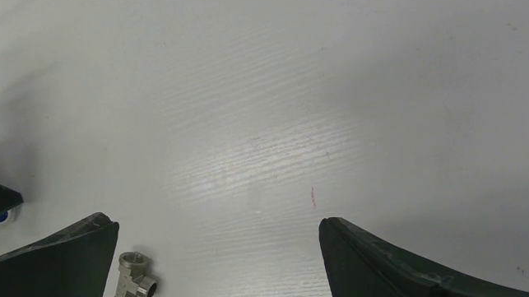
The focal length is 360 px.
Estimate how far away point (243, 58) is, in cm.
29.6
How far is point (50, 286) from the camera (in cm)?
9.4
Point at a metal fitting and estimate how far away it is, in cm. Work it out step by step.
Location: (136, 285)
Edges: (119, 282), (155, 287)
Span in the image = sqrt((155 - 119)^2 + (287 - 282)^2) = 36 px
Real span ≈ 3.4 cm
Depth = focal length * real span / span in the image = 360 * 3.4 / 36 = 34.0 cm
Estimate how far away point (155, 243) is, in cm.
32.9
